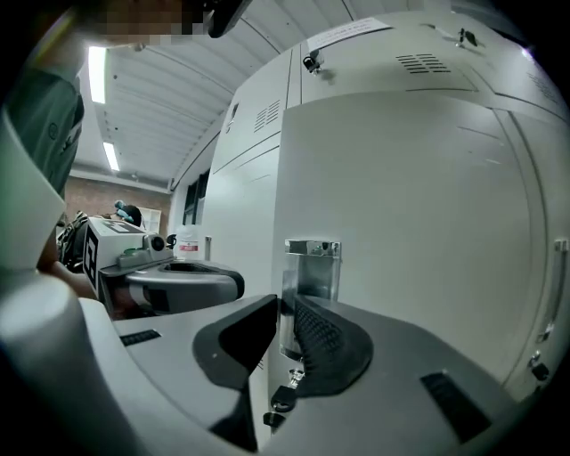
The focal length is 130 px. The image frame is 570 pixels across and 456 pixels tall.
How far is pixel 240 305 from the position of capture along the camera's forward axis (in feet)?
0.279

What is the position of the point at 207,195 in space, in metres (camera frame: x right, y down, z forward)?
(-0.218, -0.096, 0.342)

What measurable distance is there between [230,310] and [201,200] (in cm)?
303.5

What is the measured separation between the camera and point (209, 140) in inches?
66.31

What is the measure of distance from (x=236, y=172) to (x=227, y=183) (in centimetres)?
3.6

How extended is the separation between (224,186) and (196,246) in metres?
1.316

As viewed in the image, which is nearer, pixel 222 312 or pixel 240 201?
pixel 222 312

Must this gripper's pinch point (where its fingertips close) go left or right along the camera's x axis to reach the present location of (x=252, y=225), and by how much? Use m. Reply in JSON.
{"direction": "left", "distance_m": 0.045}

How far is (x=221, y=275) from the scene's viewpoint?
10.1cm

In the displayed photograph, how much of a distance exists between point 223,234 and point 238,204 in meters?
0.074

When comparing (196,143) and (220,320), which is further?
(196,143)

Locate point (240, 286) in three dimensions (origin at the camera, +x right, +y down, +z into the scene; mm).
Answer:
(-37, 47, 103)

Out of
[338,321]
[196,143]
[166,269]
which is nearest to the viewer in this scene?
[338,321]

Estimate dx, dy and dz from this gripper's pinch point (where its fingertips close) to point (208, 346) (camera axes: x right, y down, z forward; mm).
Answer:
(-23, -7, -68)

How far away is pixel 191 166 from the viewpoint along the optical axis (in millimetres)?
2337

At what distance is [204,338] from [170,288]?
0.064 metres

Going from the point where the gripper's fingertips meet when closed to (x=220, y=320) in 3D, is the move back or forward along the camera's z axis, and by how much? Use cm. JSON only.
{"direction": "back", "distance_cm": 4.8}

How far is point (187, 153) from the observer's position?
2.239m

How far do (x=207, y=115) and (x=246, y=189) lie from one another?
2.214 meters

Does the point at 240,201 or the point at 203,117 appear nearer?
the point at 240,201

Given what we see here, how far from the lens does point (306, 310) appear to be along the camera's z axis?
82mm

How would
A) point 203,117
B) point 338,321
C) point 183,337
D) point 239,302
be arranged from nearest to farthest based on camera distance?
point 183,337 < point 338,321 < point 239,302 < point 203,117

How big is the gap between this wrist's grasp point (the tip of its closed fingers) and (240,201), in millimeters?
181

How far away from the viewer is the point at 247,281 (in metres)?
0.202

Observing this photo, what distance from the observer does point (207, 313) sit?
0.064 meters

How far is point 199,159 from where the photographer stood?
212.7cm

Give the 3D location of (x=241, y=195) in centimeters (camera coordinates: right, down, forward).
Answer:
(-8.0, -6.2, 23.3)
